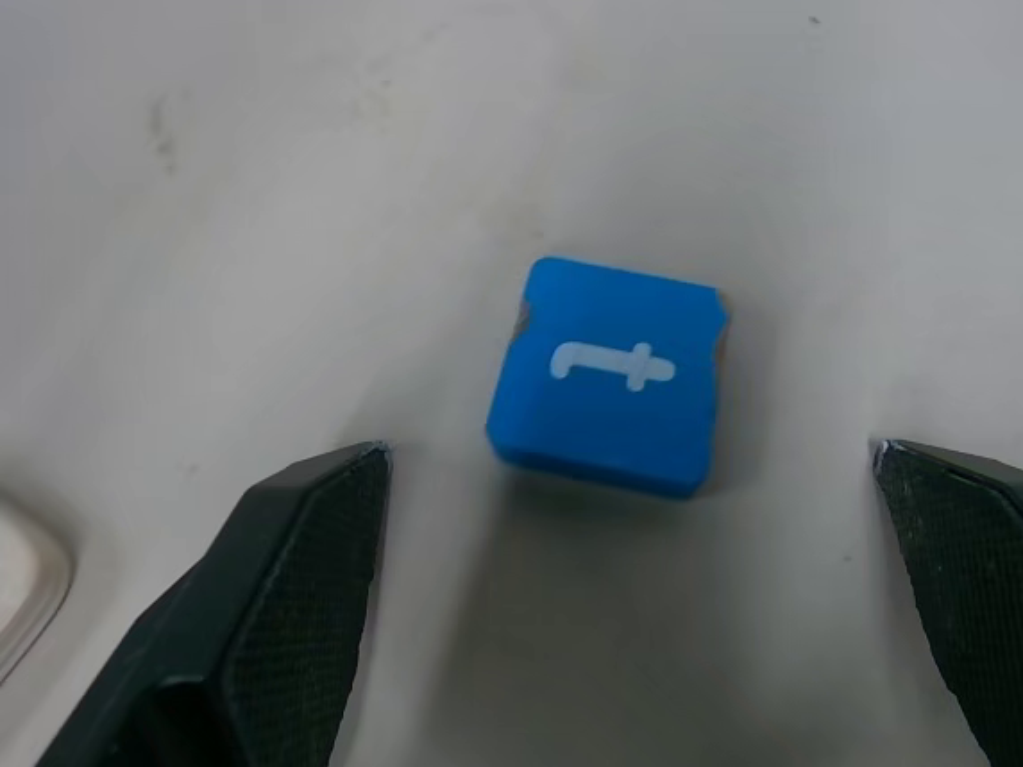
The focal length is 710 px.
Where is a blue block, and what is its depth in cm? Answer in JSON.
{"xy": [605, 396], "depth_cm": 9.4}
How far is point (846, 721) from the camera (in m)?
0.089
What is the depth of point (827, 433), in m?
0.106
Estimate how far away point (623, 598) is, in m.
0.096
